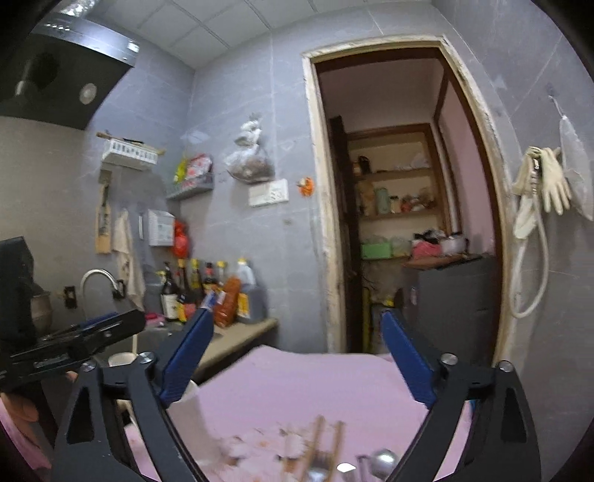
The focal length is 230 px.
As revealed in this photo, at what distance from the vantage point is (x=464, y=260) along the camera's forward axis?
93.2 centimetres

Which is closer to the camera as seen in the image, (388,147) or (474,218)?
(474,218)

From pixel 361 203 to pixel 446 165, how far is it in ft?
2.869

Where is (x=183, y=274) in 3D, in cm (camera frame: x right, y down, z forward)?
(-44.8, 11.0, 84.2)

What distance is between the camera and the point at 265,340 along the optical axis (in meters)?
0.896

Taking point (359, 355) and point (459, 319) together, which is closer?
point (359, 355)

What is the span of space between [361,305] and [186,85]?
1.956m

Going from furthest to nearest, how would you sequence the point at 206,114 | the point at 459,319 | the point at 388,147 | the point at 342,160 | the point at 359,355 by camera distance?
the point at 388,147
the point at 342,160
the point at 206,114
the point at 459,319
the point at 359,355

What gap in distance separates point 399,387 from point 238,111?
121.7cm

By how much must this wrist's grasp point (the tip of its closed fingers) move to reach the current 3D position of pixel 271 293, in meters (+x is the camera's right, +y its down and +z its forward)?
(-0.094, 0.149, 0.767)

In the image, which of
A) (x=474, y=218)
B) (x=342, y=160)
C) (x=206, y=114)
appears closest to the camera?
(x=206, y=114)

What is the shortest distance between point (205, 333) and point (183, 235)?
1.043 m

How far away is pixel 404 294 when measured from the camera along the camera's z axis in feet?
4.452

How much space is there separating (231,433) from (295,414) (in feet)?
0.360

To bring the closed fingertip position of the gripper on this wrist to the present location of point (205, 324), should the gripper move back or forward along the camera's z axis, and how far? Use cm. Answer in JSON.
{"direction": "back", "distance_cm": 2.6}

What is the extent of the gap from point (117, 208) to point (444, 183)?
7.446 ft

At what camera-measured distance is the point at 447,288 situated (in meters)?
0.933

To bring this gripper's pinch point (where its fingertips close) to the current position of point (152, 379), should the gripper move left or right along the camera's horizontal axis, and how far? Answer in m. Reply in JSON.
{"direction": "left", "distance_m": 0.055}

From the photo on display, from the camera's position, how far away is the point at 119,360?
0.246 meters

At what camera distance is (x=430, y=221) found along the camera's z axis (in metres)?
1.804

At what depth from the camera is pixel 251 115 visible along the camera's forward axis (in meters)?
0.934

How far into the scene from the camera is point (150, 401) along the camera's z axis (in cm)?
5.0

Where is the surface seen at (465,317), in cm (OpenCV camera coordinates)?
(88.1, 36.0, 89.1)

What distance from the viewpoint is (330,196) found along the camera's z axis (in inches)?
32.46

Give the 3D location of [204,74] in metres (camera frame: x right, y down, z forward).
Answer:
(-0.593, -1.132, 1.086)

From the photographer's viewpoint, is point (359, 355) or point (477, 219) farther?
point (477, 219)

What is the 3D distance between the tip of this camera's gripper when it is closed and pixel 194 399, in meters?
0.179
